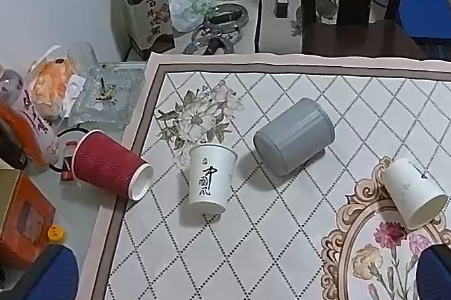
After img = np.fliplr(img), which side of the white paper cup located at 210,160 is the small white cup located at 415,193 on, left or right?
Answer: left
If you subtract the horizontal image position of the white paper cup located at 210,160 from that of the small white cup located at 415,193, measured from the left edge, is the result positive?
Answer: yes
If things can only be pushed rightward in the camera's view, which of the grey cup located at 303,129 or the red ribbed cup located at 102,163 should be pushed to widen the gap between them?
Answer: the grey cup
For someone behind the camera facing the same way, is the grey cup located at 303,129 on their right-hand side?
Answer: yes
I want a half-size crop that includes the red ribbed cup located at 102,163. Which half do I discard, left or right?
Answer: right
